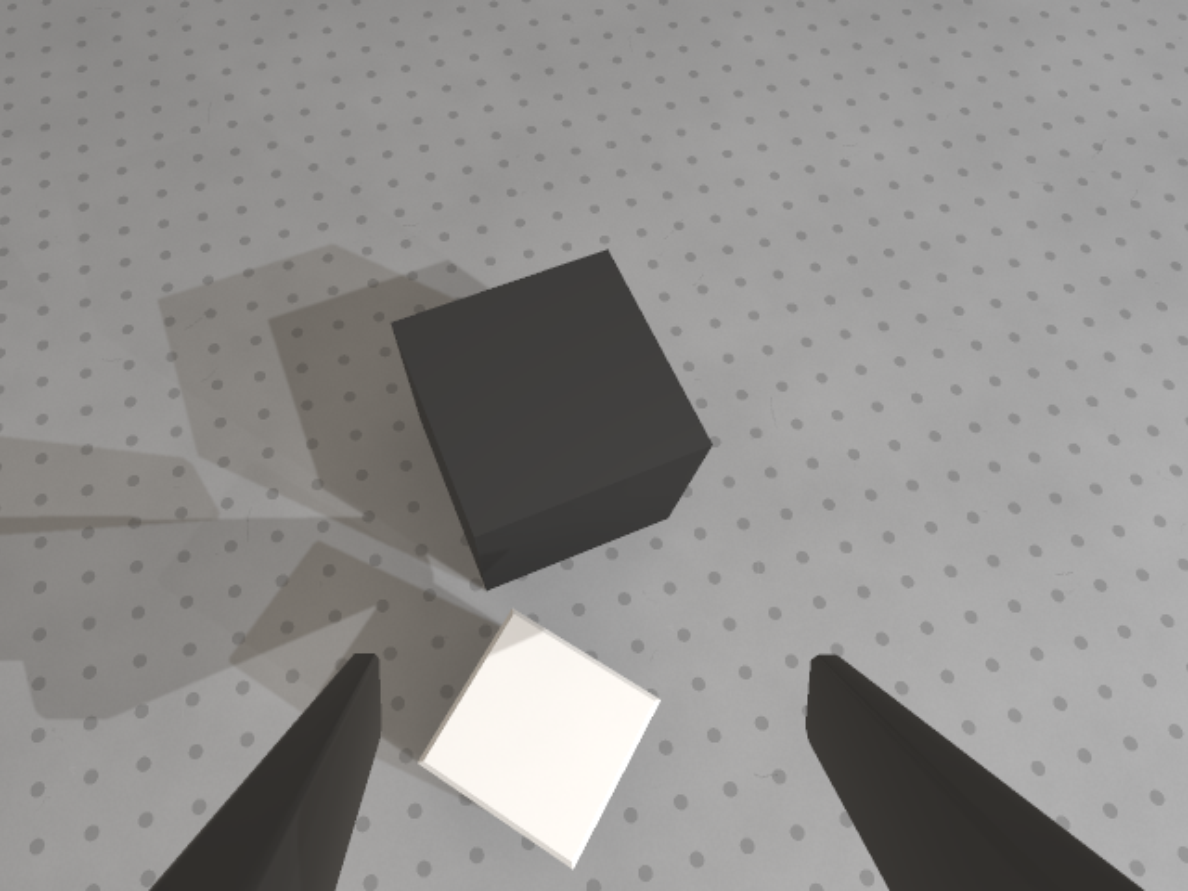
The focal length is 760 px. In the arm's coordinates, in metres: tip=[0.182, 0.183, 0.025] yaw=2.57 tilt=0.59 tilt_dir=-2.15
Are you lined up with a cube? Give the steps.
Cube: at (541, 736)
Spot straight below the gripper: (573, 711)
Offset right in the image ~ -0.008 m
Offset up in the image ~ -0.005 m
Image right, in the arm's axes = (cos(yaw), sin(yaw)) = (cos(2.57), sin(2.57)) = (-0.841, 0.541)
Image up, in the arm's axes = (-sin(yaw), cos(yaw)) = (-0.541, -0.841)
Move = offset right * image right + offset up * image up = -0.008 * (-0.841, 0.541) + (-0.005) * (-0.541, -0.841) = (0.009, 0.000) m
New position = tip + move = (0.182, 0.183) + (0.009, 0.000) = (0.191, 0.183) m
Distance to move = sqrt(0.009**2 + 0.000**2) = 0.009 m
Lined up (within 0.02 m)? 0.009 < 0.02, so yes
